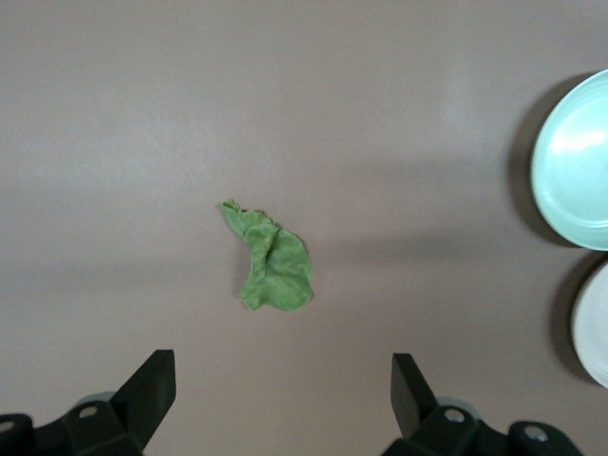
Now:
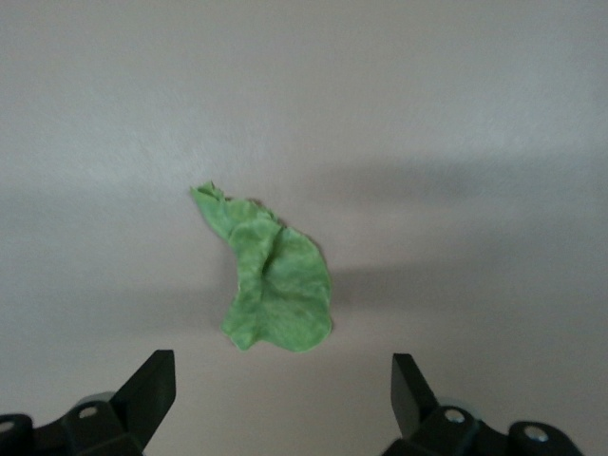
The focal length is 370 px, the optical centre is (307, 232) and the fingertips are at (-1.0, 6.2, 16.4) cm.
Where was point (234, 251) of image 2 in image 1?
[247, 244]
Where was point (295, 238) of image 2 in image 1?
[287, 236]
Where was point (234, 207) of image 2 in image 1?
[247, 216]
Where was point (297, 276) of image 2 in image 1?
[289, 261]
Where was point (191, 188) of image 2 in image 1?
[218, 203]
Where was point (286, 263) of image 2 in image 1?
[281, 252]
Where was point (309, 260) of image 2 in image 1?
[296, 251]
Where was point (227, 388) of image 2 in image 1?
[241, 336]
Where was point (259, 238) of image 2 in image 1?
[264, 236]
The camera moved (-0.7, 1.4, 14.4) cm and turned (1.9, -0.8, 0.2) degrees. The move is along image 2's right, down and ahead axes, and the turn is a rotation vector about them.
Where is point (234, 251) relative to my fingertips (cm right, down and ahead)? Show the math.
In image 1: (247, 244)
Lens distortion: small, but the point shifts too little to triangulate reliably
Depth ≈ 26.5 cm
Right of the camera = (x − centre x) × depth ÷ focal length = (234 − 307) × 26.5 ÷ 370 = -5.2 cm
Down from the camera = (y − centre y) × depth ÷ focal length = (251 − 232) × 26.5 ÷ 370 = 1.4 cm
From the fingertips = (right, down, depth) − fingertips = (-5.2, 1.4, 26.5) − (-1.0, 6.2, 16.4) = (-4.2, -4.8, 10.1) cm
If I closed now, would that point be between the fingertips? no
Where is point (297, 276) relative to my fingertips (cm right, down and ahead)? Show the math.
In image 1: (289, 261)
Lens distortion: small
Corrected for the turn = (289, 261) rotated by (-1.9, 0.8, -0.2) degrees = (294, 273)
Disparity in x = 294 − 297 = -3 px, too small to triangulate
Depth ≈ 27.7 cm
Right of the camera = (x − centre x) × depth ÷ focal length = (297 − 307) × 27.7 ÷ 370 = -0.7 cm
Down from the camera = (y − centre y) × depth ÷ focal length = (276 − 232) × 27.7 ÷ 370 = 3.3 cm
From the fingertips = (right, down, depth) − fingertips = (-0.7, 3.3, 27.7) − (-1.0, 6.2, 16.4) = (0.3, -2.9, 11.3) cm
If I closed now, would that point be between the fingertips? no
